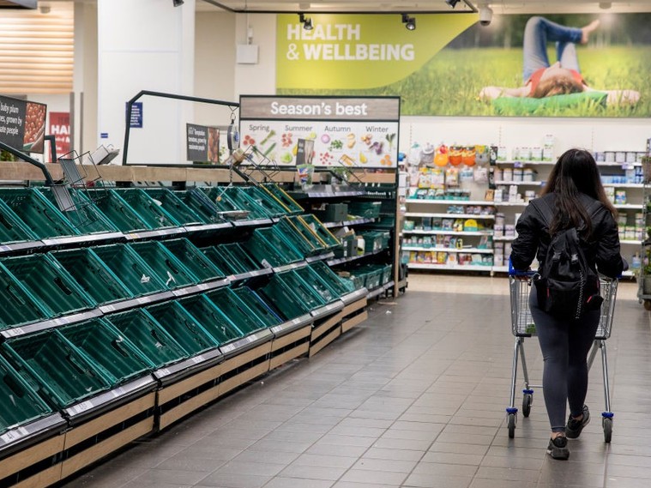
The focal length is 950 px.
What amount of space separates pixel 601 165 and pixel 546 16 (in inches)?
107

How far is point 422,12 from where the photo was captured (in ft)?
47.6

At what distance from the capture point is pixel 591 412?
578 cm

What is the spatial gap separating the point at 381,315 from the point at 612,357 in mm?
2925

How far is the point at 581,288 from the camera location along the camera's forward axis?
178 inches

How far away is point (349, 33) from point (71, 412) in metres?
13.7

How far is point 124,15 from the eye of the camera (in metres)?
11.7

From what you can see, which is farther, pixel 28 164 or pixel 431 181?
pixel 431 181

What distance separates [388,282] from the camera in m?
11.6

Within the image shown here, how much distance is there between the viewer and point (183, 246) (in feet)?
20.5

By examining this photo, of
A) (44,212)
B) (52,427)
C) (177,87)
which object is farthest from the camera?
(177,87)

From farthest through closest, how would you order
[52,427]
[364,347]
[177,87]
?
[177,87] > [364,347] > [52,427]

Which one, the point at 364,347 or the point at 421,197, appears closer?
the point at 364,347

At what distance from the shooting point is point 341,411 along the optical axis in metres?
5.66

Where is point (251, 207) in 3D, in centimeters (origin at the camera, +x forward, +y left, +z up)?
(752, 59, 29)

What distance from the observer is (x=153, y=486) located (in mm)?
4127

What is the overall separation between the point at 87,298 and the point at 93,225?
0.65 metres

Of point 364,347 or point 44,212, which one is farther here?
point 364,347

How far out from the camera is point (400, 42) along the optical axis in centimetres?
1658

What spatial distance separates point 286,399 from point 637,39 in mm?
12006

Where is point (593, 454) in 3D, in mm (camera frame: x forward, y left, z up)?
(4804, -1349, -1064)

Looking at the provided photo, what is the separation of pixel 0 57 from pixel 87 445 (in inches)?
565

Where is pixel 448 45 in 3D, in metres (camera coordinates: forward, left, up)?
(16.42, -2.12, 3.44)
